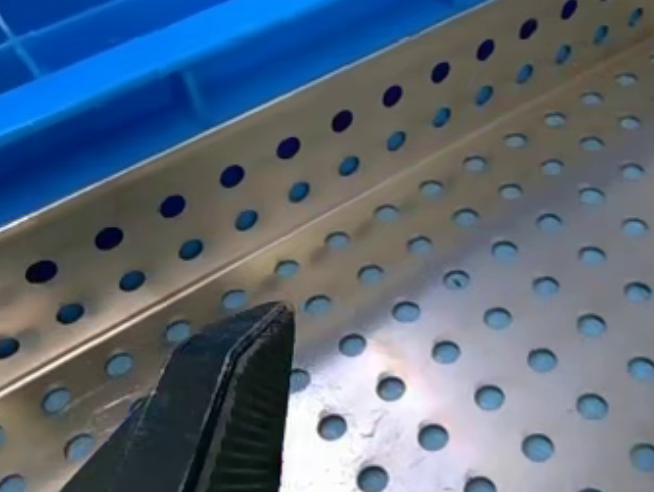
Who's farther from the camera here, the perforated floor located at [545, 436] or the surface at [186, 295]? the surface at [186, 295]
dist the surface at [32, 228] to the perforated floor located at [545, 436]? 11.4cm
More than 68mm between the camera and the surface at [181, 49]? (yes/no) yes
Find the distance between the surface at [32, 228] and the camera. 16.3cm
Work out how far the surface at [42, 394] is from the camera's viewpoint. 18.1cm
